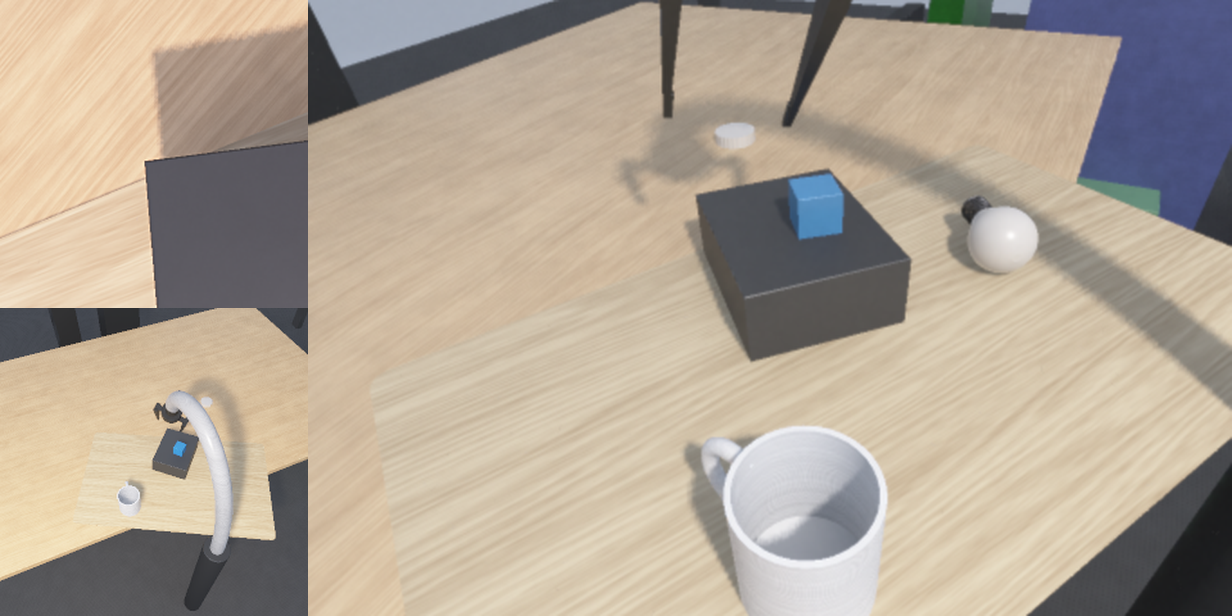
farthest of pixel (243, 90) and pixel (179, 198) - Pixel (243, 90)
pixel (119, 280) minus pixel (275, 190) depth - 2.9 inches
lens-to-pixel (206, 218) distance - 7.8 inches
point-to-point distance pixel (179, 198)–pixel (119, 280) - 3.3 inches
